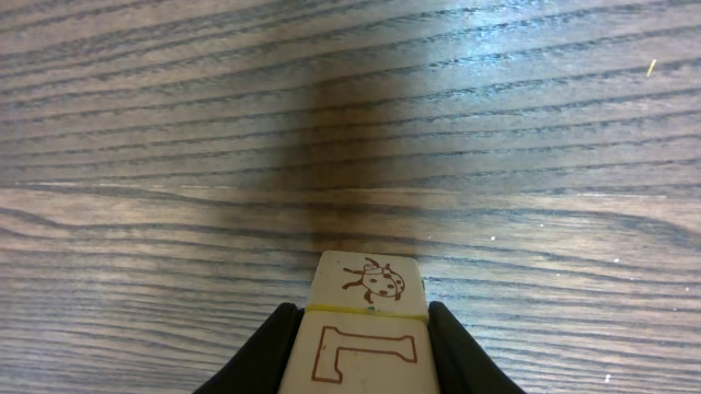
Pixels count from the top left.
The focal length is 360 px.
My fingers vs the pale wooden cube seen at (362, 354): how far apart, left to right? 0.3 cm to the right.
